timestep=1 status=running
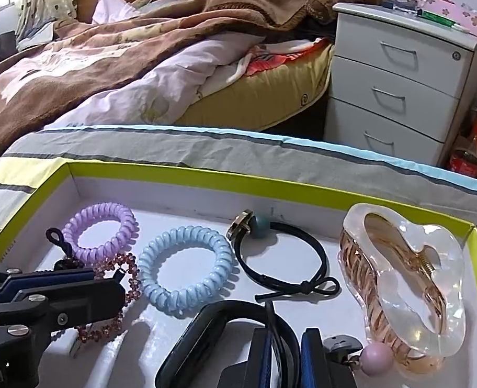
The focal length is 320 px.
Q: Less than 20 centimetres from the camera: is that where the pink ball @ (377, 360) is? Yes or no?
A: Yes
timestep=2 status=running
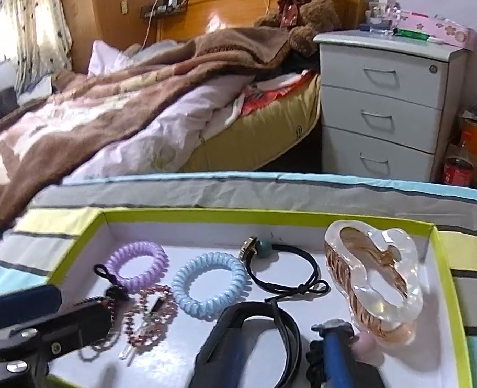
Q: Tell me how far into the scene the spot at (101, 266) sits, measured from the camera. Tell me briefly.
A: Close to 23.5 centimetres.
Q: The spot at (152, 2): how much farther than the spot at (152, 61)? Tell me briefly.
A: 62.2 centimetres, approximately.
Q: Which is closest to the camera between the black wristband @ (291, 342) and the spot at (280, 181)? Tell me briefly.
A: Pretty sure it's the black wristband @ (291, 342).
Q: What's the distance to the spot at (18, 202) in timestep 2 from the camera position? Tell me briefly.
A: About 52.1 centimetres.
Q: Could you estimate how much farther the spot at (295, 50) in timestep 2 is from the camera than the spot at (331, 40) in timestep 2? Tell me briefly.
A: Just about 17.2 centimetres.
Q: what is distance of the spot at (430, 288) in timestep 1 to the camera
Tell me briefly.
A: It's 12.1 centimetres away.
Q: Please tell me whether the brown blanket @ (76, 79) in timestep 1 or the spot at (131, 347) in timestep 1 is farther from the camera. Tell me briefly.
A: I'd go with the brown blanket @ (76, 79) in timestep 1.
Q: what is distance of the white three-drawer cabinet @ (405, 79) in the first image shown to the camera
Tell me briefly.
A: Roughly 74.2 centimetres.
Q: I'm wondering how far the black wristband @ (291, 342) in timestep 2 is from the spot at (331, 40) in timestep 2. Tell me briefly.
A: Somewhere around 89.4 centimetres.
